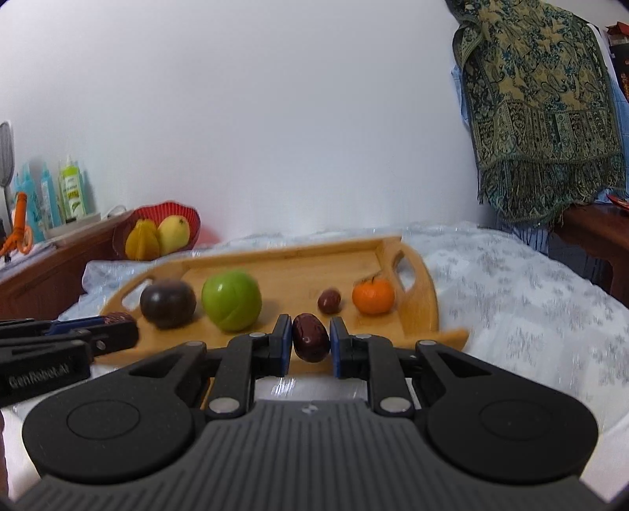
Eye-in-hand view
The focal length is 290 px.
- Sweeping across the image from its right edge, which of the dark purple round fruit at (168, 303) or the tangerine at (372, 297) would the gripper draw level with first?
= the tangerine
- Suppose a robot labels objects in order along a horizontal pass, and the green apple gets an earlier label than the tangerine at (372, 297). Did it start at the right or left?
= left
